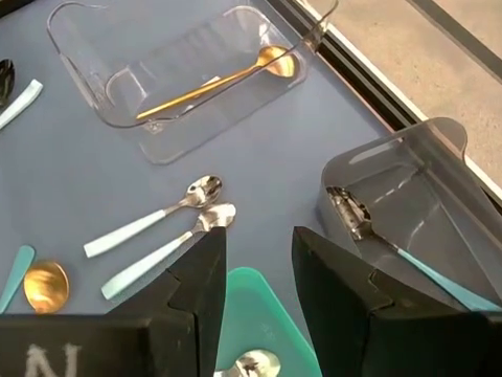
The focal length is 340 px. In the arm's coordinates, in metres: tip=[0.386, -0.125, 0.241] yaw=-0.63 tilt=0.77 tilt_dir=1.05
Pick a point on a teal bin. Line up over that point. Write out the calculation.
Teal bin: pixel (258, 325)
Going straight down, the gripper lands at: (269, 297)
Offset right in the picture ≈ -0.012 m
Offset up in the picture ≈ -0.020 m
Picture right, in the arm's axes = (cos(yaw), sin(yaw)) = (cos(-0.63), sin(-0.63)) = (0.808, -0.589)
Picture up, in the arm's axes = (-sin(yaw), cos(yaw)) = (0.589, 0.808)
Move = offset right · picture right + offset up · picture up = -0.012 · (0.808, -0.589) + (-0.020) · (0.589, 0.808) = (-0.021, -0.009) m
New position = tip + move = (0.386, -0.125) + (-0.021, -0.009) = (0.365, -0.134) m
Distance to move = √((-0.021)² + (-0.009)²) = 0.023 m
Already lined up (within 0.02 m)? 0.023 ≥ 0.02, so no
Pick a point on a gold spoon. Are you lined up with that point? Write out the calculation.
Gold spoon: pixel (46, 282)
Going straight down, the gripper lands at: (269, 297)
Offset right in the picture ≈ -0.214 m
Offset up in the picture ≈ 0.016 m
Picture right, in the arm's axes = (cos(yaw), sin(yaw)) = (cos(-0.63), sin(-0.63)) = (0.808, -0.589)
Picture up, in the arm's axes = (-sin(yaw), cos(yaw)) = (0.589, 0.808)
Move = offset right · picture right + offset up · picture up = -0.214 · (0.808, -0.589) + 0.016 · (0.589, 0.808) = (-0.163, 0.139) m
New position = tip + move = (0.386, -0.125) + (-0.163, 0.139) = (0.223, 0.014) m
Distance to move = √((-0.163)² + 0.139²) = 0.214 m
Lined up (within 0.02 m)? 0.214 ≥ 0.02, so no
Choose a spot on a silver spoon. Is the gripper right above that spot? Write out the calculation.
Silver spoon: pixel (202, 194)
Going straight down, the gripper lands at: (269, 297)
Offset right in the picture ≈ -0.068 m
Offset up in the picture ≈ 0.108 m
Picture right, in the arm's axes = (cos(yaw), sin(yaw)) = (cos(-0.63), sin(-0.63)) = (0.808, -0.589)
Picture up, in the arm's axes = (-sin(yaw), cos(yaw)) = (0.589, 0.808)
Move = offset right · picture right + offset up · picture up = -0.068 · (0.808, -0.589) + 0.108 · (0.589, 0.808) = (0.009, 0.127) m
New position = tip + move = (0.386, -0.125) + (0.009, 0.127) = (0.395, 0.002) m
Distance to move = √(0.009² + 0.127²) = 0.127 m
Lined up (within 0.02 m)? 0.127 ≥ 0.02, so no
